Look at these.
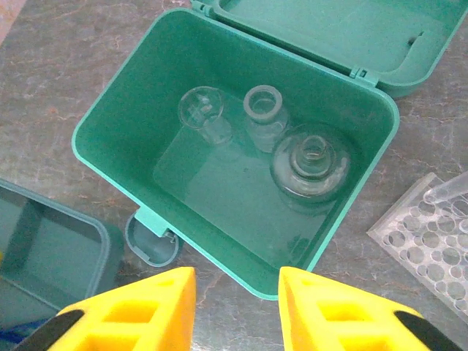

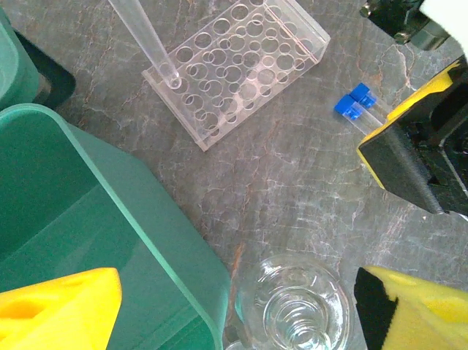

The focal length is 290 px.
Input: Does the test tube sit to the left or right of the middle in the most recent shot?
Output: Left.
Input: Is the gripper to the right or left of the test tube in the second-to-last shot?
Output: Left.
